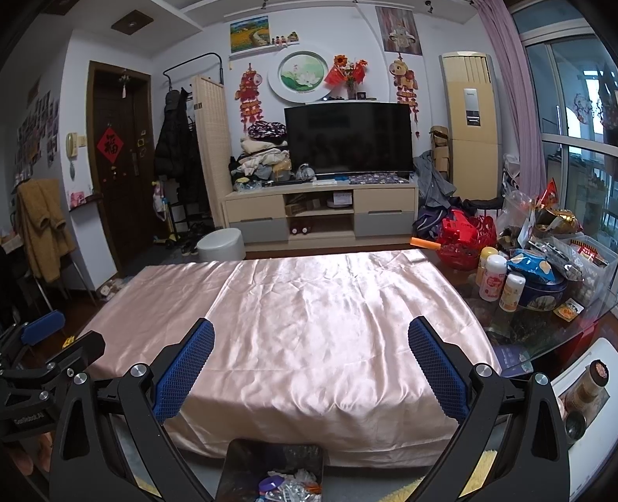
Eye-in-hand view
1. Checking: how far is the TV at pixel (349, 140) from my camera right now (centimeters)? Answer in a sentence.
The depth of the TV at pixel (349, 140) is 187 cm.
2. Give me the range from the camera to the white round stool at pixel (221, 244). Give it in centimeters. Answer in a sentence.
From the lens, the white round stool at pixel (221, 244) is about 147 cm away.
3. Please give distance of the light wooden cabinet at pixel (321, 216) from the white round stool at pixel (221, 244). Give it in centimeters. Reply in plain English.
Straight-line distance, the light wooden cabinet at pixel (321, 216) to the white round stool at pixel (221, 244): 85 cm.
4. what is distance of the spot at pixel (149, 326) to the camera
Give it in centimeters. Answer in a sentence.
The camera depth at the spot at pixel (149, 326) is 49 cm.
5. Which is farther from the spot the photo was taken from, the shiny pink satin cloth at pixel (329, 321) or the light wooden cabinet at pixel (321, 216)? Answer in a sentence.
When the shiny pink satin cloth at pixel (329, 321) and the light wooden cabinet at pixel (321, 216) are compared by camera distance, the farther is the light wooden cabinet.
